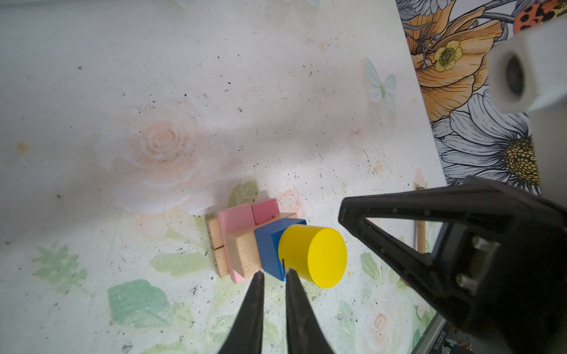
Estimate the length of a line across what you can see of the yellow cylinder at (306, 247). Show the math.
True size ~ 4.1 cm
Edge pixels: (282, 235), (345, 267)
Size in pixels = sqrt((345 - 282)**2 + (267 - 235)**2) = 71 px
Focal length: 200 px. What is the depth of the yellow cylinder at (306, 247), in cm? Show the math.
Distance = focal length * true size / size in pixels = 200 * 4.1 / 71 = 11.5 cm
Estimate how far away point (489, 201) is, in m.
0.094
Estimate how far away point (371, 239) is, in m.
0.128
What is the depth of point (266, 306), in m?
0.212
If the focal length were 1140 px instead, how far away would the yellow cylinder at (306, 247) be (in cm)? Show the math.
Distance = focal length * true size / size in pixels = 1140 * 4.1 / 71 = 65.8 cm
